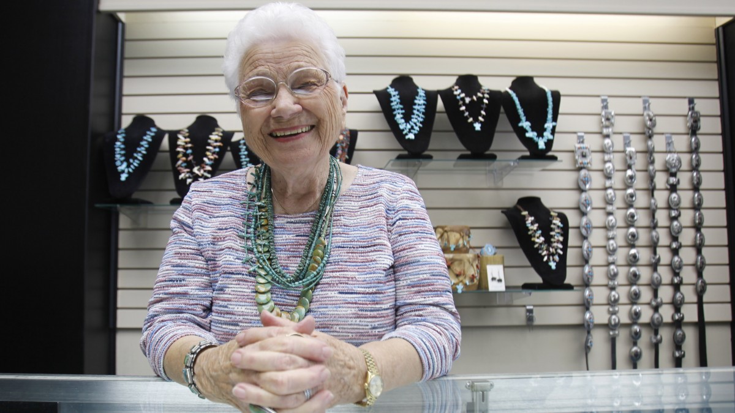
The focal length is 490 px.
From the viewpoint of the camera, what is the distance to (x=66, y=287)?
2221 millimetres

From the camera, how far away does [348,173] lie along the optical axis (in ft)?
3.97

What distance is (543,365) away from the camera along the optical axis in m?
2.59

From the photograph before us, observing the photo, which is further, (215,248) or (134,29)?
(134,29)

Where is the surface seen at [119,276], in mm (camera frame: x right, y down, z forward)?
(-1291, 367, 2559)

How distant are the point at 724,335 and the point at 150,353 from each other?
9.49ft

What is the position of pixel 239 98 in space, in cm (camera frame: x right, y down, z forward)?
(-27, -23, 105)

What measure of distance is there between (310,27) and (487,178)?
1.79 meters

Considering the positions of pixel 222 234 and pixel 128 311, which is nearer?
pixel 222 234

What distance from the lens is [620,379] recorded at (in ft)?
2.81

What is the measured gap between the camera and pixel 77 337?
2.22m

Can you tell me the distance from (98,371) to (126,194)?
87 cm

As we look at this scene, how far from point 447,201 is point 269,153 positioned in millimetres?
1713

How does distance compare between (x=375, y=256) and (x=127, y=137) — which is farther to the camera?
(x=127, y=137)

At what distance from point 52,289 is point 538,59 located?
8.81ft

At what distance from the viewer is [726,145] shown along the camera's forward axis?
2.65m

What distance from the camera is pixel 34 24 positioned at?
229 centimetres

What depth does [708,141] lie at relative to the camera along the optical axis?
8.86ft

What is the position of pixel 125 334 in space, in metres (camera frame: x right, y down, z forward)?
(-1.25, 0.66, 2.53)

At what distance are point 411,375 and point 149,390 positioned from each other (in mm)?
442

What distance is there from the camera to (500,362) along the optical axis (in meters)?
2.58
